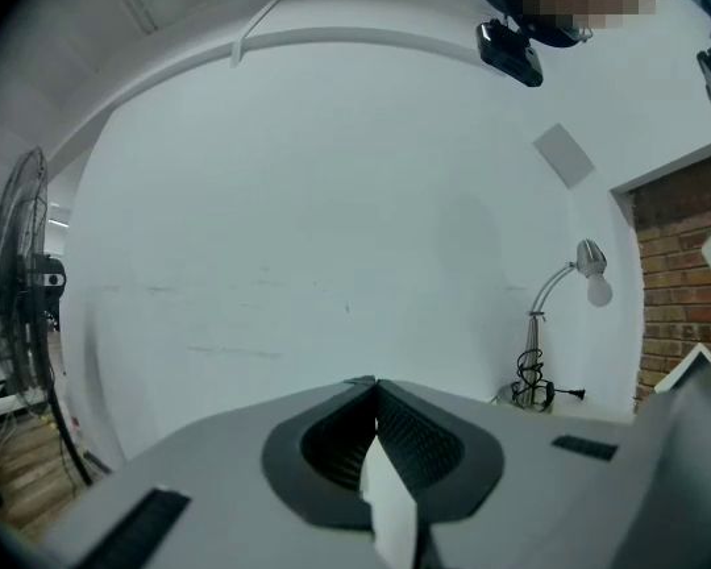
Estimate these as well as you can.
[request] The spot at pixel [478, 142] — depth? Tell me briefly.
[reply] It's roughly 48.8 cm from the lens.
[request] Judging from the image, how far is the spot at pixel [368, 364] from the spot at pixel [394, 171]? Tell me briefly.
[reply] Straight line: 48.7 cm.
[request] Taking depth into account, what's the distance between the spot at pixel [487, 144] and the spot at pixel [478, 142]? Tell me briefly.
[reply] 3.8 cm or so.
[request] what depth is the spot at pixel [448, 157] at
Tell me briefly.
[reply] Maybe 48.1 cm.
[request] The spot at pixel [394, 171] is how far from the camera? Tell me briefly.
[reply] Maybe 47.4 cm.
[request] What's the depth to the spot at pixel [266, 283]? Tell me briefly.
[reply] Depth: 45.3 cm.
